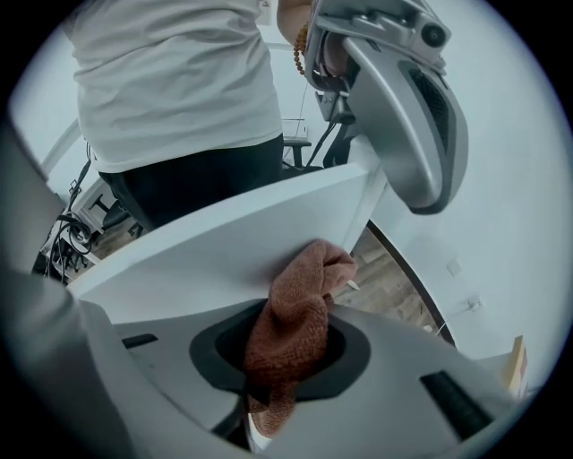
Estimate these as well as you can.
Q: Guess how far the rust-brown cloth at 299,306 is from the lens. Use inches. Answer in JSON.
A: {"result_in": 3.0}
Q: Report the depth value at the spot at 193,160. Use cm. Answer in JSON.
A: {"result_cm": 15.3}
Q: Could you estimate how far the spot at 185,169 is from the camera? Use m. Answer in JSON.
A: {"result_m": 0.154}
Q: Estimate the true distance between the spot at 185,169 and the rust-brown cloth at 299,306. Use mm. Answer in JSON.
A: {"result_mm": 210}
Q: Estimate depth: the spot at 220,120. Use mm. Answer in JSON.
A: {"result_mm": 138}
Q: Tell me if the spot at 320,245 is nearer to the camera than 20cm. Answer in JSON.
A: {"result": true}
